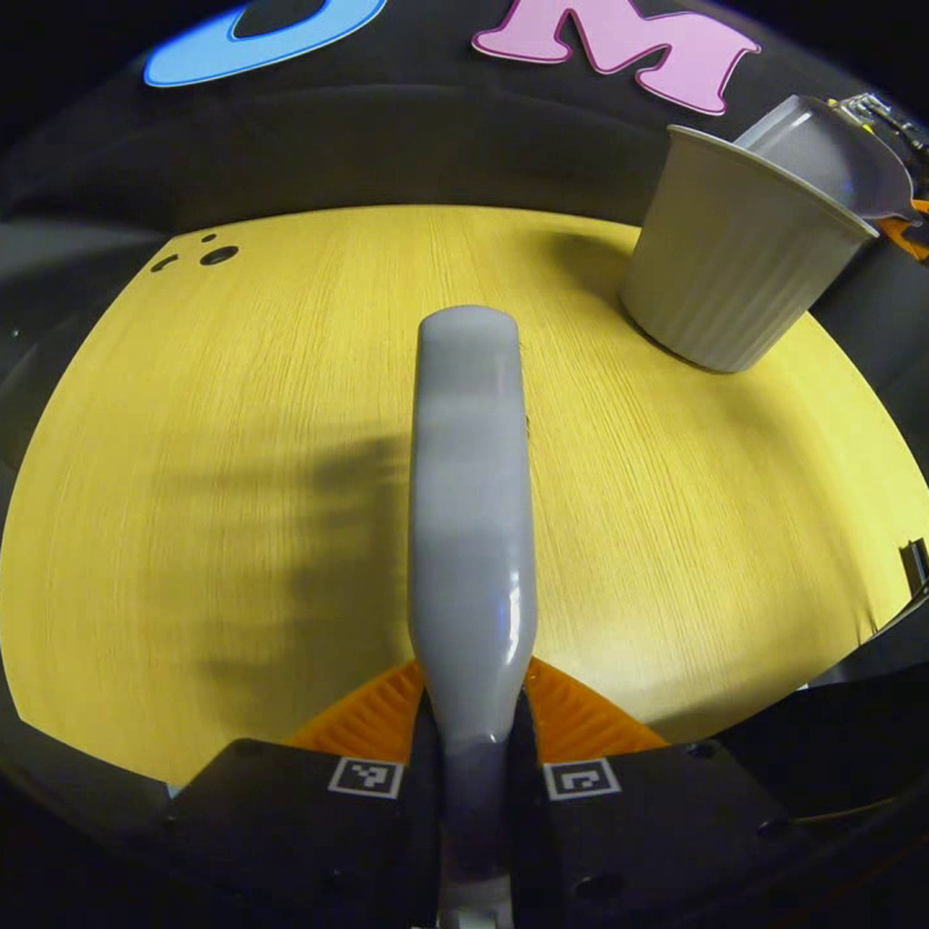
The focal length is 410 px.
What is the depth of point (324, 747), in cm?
7.7
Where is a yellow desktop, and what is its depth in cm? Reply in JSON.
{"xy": [195, 516], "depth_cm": 23.9}
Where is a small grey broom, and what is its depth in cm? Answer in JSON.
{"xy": [474, 490], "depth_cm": 11.2}
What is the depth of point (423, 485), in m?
0.114
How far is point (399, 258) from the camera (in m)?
0.411
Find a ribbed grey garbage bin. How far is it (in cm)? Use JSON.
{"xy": [734, 256], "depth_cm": 24.4}
